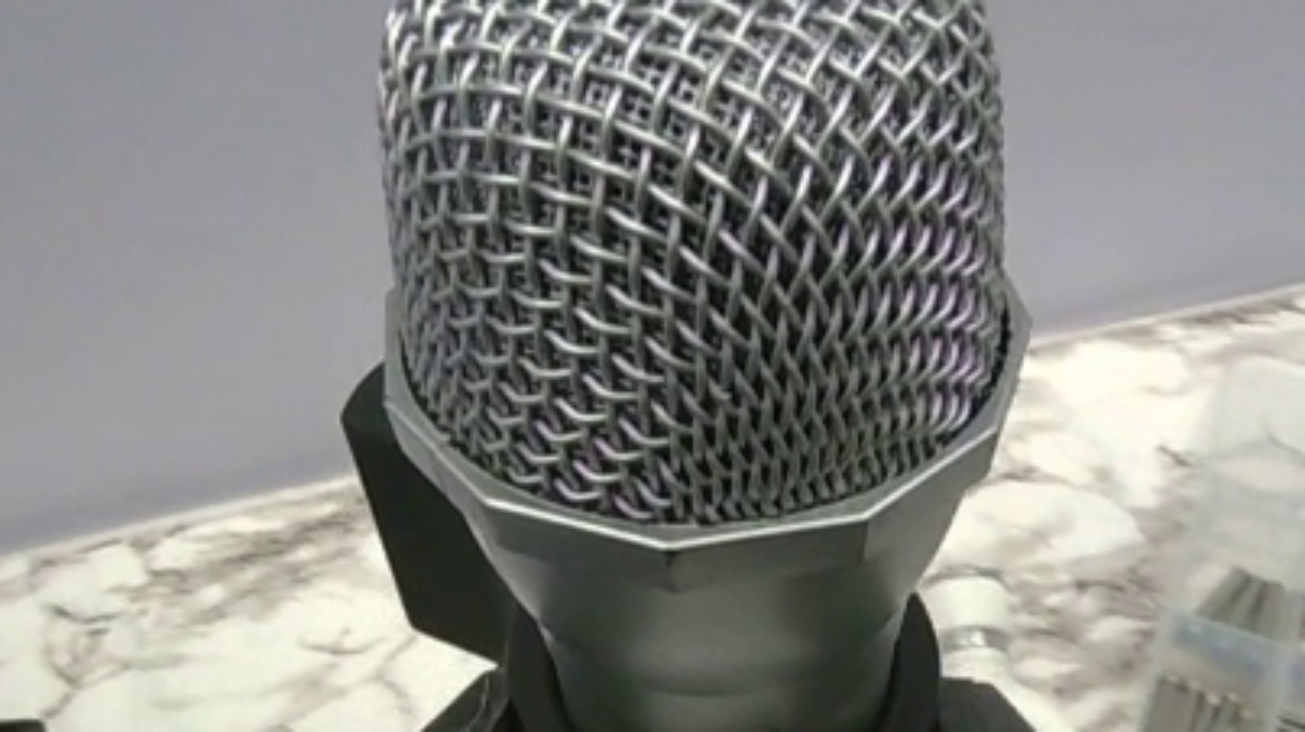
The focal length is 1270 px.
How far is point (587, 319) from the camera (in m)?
0.080
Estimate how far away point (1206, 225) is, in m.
0.622
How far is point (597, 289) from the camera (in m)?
0.078
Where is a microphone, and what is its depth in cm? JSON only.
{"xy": [707, 325], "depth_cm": 7.9}
